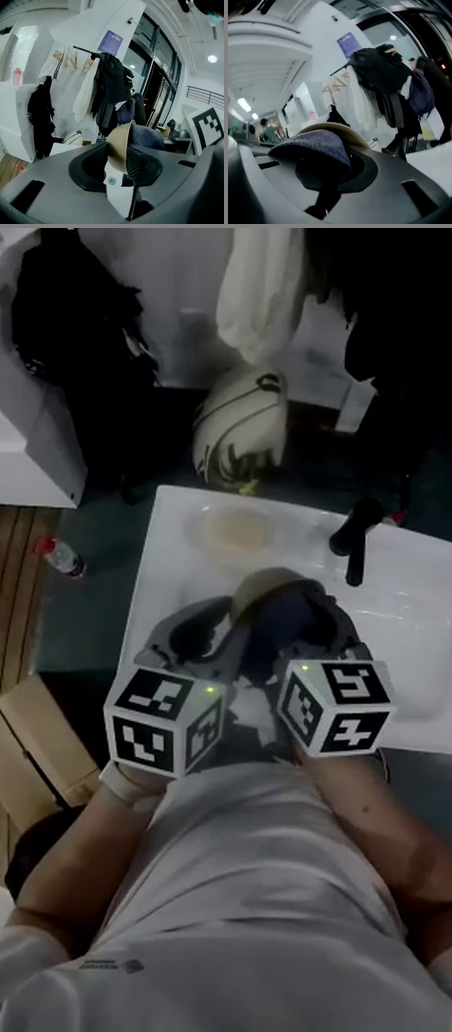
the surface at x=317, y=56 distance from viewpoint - 108 centimeters
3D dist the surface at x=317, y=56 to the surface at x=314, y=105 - 106 centimeters
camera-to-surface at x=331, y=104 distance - 84 centimeters
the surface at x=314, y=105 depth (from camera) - 100 centimeters
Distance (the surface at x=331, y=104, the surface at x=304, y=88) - 57 centimeters
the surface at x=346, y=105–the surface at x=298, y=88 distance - 95 centimeters
